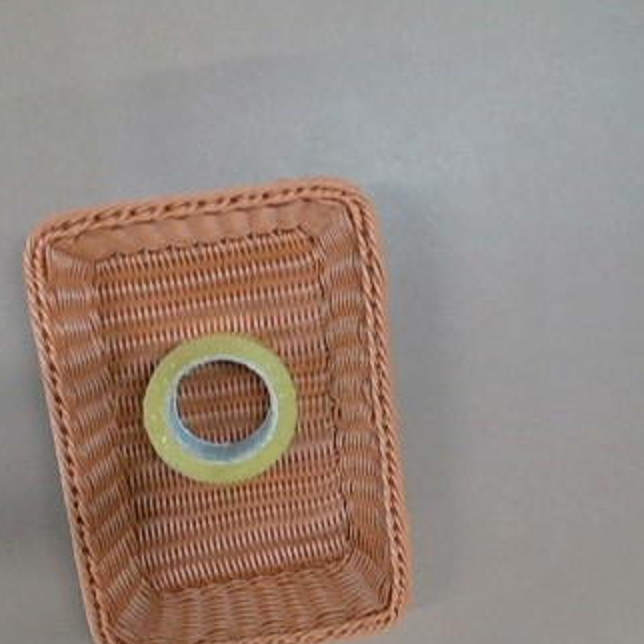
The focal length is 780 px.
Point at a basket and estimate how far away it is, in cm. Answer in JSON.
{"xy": [289, 557], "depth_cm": 63.8}
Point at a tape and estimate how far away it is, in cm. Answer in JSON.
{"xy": [195, 457], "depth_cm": 57.8}
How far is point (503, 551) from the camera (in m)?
0.64
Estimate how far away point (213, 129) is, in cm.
57.3
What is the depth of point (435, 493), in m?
0.63
